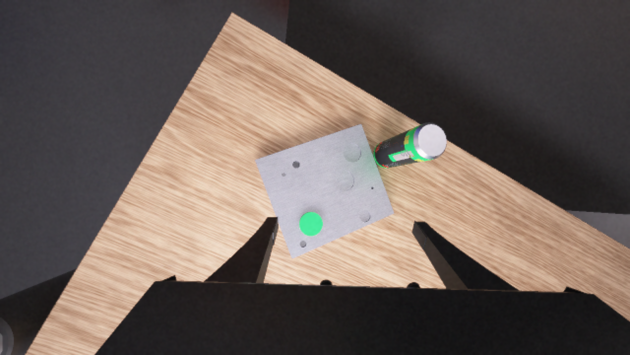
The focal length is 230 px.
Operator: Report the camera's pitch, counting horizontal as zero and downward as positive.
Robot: 78 degrees
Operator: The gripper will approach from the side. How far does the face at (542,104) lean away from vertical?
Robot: 0 degrees
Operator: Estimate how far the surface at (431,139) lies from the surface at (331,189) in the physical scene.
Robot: 0.18 meters
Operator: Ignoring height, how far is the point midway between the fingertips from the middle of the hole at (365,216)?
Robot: 0.12 meters
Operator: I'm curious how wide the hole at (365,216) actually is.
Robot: 0.02 meters
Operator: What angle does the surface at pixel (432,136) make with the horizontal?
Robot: 0 degrees
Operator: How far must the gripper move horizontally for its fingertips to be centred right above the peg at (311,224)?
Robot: 0.04 meters
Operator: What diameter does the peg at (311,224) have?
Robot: 0.04 meters
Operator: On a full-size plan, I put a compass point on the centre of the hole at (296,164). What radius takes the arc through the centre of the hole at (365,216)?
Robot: 0.16 meters
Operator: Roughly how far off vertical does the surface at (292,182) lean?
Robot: 90 degrees
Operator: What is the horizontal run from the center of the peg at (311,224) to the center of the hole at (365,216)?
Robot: 0.10 meters
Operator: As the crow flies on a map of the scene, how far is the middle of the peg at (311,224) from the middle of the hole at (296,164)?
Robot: 0.11 meters
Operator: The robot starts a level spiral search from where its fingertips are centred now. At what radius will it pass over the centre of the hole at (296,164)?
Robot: 0.07 meters
